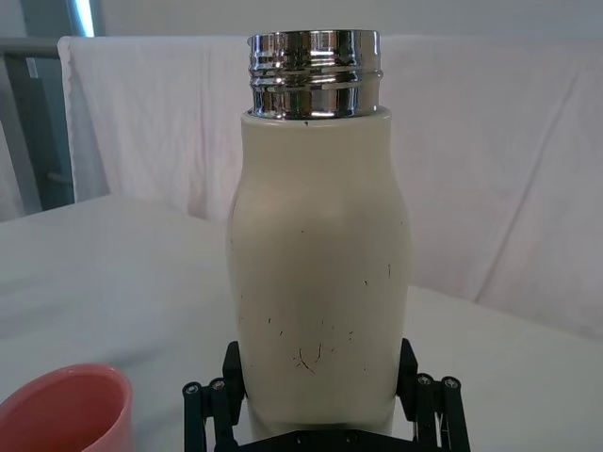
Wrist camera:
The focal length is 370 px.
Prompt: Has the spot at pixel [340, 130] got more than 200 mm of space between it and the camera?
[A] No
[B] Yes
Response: A

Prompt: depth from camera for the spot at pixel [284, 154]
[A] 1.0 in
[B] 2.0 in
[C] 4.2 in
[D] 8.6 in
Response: C

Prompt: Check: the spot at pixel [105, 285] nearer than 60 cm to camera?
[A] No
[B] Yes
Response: B

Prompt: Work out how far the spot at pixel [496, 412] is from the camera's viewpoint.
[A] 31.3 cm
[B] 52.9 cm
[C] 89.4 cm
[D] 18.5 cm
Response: A

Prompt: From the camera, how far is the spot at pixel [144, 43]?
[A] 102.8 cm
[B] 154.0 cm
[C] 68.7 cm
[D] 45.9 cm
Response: C

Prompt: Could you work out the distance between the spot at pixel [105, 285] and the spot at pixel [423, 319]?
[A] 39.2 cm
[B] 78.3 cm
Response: A

